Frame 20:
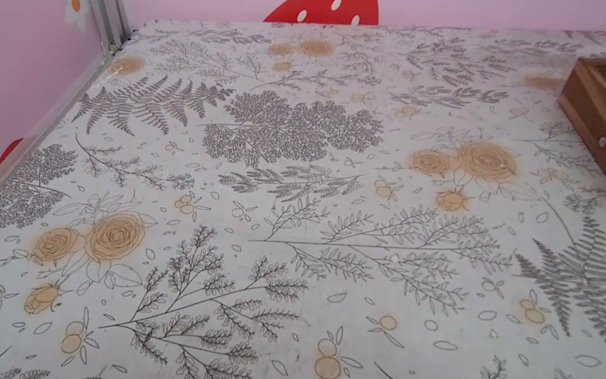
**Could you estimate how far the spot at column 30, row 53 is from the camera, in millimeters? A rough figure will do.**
362 mm

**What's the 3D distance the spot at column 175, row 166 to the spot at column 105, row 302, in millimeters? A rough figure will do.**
109 mm

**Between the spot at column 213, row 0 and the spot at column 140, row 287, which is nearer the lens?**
The spot at column 140, row 287

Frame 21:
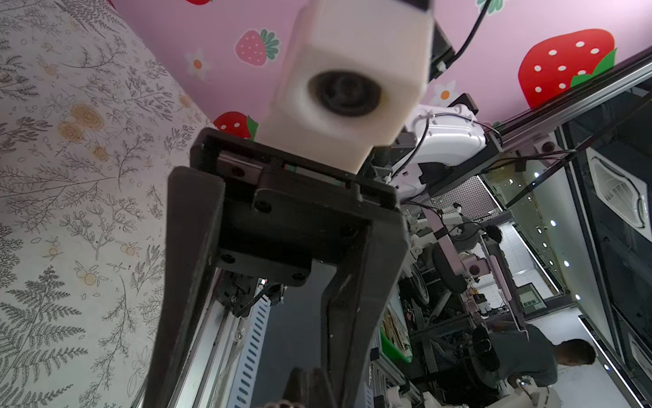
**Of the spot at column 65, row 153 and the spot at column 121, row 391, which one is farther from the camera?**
The spot at column 65, row 153

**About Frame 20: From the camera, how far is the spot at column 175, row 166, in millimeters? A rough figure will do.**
294 mm

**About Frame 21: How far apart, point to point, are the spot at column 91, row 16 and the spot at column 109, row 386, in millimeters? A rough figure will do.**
533 mm

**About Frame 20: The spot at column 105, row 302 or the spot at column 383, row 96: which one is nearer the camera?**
The spot at column 105, row 302

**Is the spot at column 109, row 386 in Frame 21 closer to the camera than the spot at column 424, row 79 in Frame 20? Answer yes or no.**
Yes

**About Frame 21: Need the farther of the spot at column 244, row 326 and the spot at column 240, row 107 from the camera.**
The spot at column 240, row 107

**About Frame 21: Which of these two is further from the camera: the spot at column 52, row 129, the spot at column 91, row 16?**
The spot at column 91, row 16

